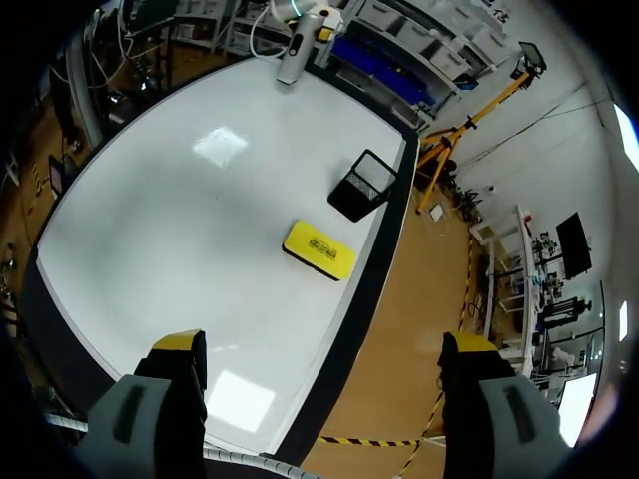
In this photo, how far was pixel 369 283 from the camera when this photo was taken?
363 mm

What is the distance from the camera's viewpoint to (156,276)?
0.224 m

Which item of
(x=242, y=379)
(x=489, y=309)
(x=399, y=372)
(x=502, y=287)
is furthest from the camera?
(x=502, y=287)

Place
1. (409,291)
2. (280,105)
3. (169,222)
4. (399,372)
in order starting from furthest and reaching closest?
(409,291) → (399,372) → (280,105) → (169,222)

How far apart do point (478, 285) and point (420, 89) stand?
209.2 cm

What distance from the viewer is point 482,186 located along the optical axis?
81.42 inches

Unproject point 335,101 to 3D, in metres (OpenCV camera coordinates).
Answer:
(0.033, -0.420, 0.516)

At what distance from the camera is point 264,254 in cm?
30.2

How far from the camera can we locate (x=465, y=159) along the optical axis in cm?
192.6

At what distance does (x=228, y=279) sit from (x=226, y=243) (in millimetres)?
53

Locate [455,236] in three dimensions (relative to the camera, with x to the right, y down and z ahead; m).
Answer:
(1.383, -0.085, 1.914)

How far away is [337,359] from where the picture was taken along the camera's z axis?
0.296 metres

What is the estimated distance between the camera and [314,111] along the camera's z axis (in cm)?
45.8

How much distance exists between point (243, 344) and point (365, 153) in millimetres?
350

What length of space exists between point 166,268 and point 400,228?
0.452 metres

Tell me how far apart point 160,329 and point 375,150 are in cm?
58.9

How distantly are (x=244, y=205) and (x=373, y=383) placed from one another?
1300 mm

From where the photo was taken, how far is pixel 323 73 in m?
0.564

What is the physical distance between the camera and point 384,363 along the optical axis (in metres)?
1.167

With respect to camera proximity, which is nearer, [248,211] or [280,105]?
[248,211]

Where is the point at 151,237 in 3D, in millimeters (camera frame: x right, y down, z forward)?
(-258, -10, 235)

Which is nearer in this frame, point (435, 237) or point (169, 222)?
point (169, 222)

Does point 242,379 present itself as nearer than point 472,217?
Yes
